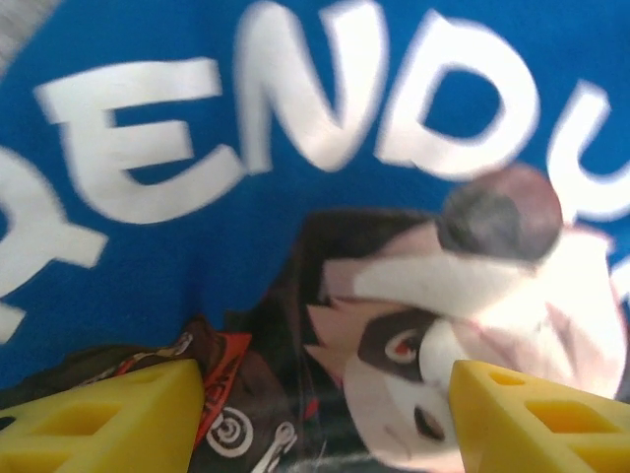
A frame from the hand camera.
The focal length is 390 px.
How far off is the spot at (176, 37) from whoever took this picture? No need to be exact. 3 inches
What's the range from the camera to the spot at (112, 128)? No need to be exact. 3 inches
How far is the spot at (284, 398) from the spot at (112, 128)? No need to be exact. 3 inches
